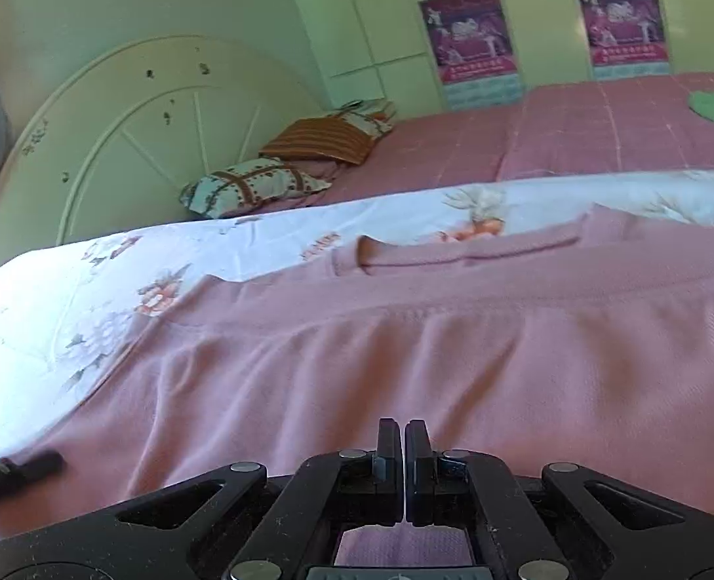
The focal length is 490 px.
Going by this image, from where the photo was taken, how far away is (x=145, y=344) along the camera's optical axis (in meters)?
0.353

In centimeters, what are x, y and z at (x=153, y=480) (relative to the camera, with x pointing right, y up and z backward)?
(-10.7, -9.6, -22.5)

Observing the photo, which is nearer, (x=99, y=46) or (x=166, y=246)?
(x=166, y=246)

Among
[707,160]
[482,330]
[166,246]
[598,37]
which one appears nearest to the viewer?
[482,330]

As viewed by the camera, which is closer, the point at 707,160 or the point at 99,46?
the point at 707,160

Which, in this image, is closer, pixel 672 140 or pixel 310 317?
pixel 310 317

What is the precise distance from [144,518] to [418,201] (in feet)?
1.172

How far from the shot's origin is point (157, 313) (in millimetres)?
407

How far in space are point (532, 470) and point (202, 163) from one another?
157.2 cm

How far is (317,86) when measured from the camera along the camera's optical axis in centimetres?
234.4

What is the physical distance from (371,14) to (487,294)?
2287mm

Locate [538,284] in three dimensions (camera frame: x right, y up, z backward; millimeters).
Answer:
(98, 4, -255)

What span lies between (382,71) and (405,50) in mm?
163

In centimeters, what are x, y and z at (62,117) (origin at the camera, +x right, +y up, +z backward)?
(-77.3, 45.4, -105.9)

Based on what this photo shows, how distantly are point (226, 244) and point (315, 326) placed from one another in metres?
0.229

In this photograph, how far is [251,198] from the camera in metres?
1.319

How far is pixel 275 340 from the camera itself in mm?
291

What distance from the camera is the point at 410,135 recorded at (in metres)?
1.722

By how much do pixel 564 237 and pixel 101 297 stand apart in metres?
0.460

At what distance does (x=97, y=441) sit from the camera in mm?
274

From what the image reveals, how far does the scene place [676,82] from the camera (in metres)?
1.297

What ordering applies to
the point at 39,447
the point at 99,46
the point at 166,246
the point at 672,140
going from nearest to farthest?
the point at 39,447
the point at 166,246
the point at 672,140
the point at 99,46

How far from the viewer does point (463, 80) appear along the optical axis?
2162 mm
